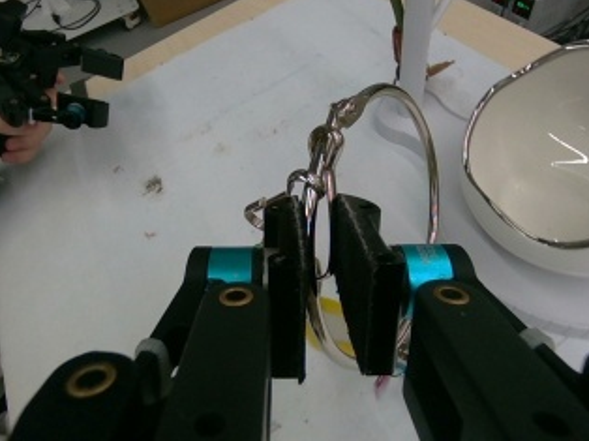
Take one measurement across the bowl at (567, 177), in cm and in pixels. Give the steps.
Physical size ≈ 13.3 cm
Edge pixels: (567, 45), (567, 273)
Size in the image = 273 − 45 = 228 px
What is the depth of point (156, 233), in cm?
35.7
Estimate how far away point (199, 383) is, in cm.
5.1
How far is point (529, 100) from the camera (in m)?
0.260
